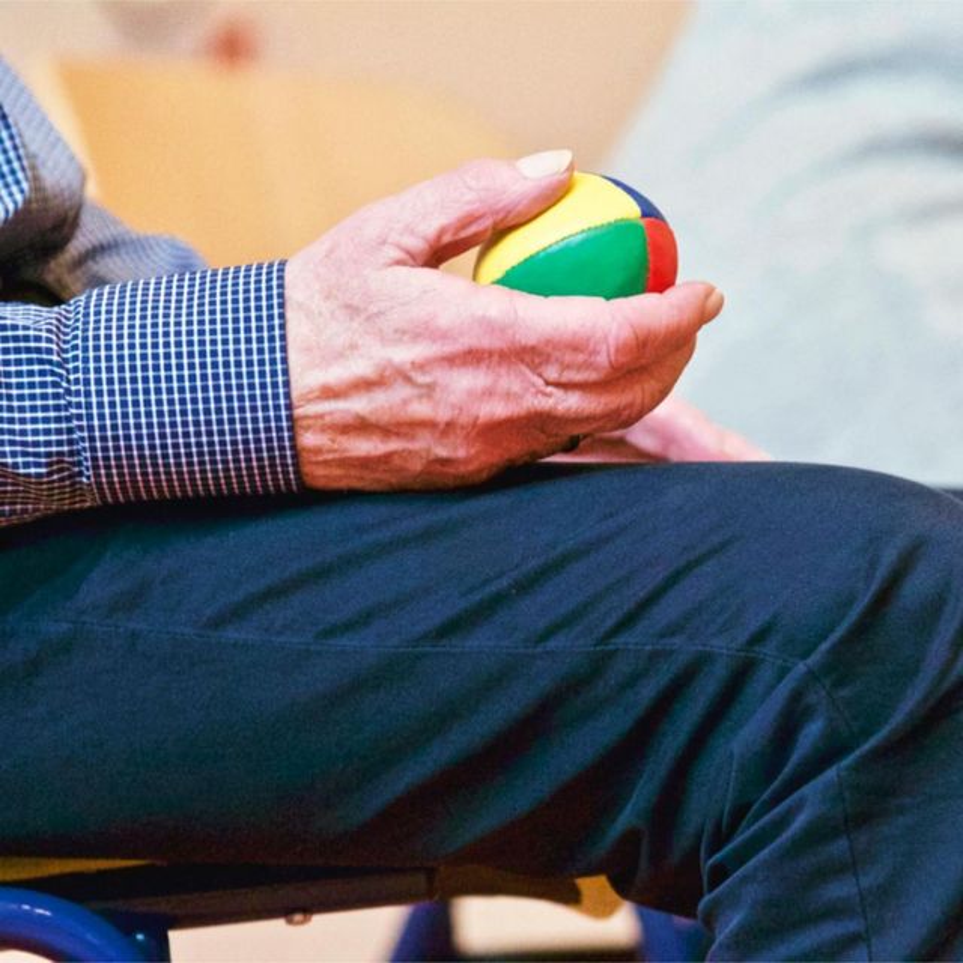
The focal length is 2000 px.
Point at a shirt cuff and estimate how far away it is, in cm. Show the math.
Location: (184, 385)
Opposite edges: (154, 497), (214, 271)
Apparent size = sqrt((214 - 154)^2 + (497 - 271)^2) = 234 px
True size: about 8.1 cm
Depth = focal length * true size / apparent size = 2000 * 8.1 / 234 = 69.2 cm
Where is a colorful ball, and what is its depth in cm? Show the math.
Location: (586, 246)
Opposite edges: (476, 262), (671, 233)
Apparent size = sqrt((671 - 476)^2 + (262 - 233)^2) = 197 px
True size: about 7.1 cm
Depth = focal length * true size / apparent size = 2000 * 7.1 / 197 = 72.1 cm
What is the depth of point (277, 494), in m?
0.713
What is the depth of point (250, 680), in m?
0.679
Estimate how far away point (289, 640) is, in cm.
67.6
